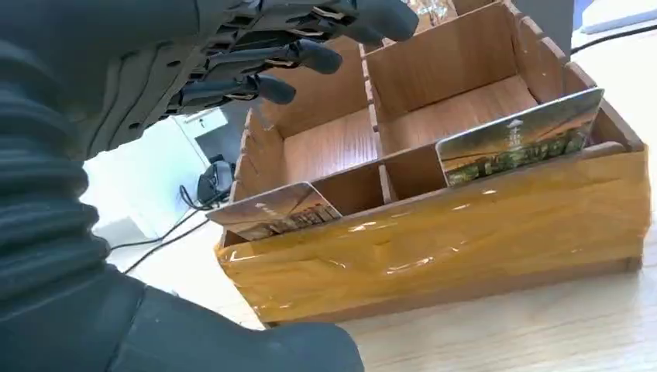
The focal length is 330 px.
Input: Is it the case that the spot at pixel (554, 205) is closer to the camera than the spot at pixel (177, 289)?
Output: yes
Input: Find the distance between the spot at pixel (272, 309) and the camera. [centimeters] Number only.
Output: 19.3
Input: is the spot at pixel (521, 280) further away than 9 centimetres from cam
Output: yes
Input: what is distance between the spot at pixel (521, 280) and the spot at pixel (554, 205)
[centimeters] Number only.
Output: 4.5
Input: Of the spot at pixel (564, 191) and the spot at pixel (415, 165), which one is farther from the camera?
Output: spot at pixel (415, 165)
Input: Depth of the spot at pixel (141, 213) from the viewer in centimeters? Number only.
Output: 40.0
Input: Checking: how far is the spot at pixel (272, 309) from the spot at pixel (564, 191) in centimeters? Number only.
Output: 15.9
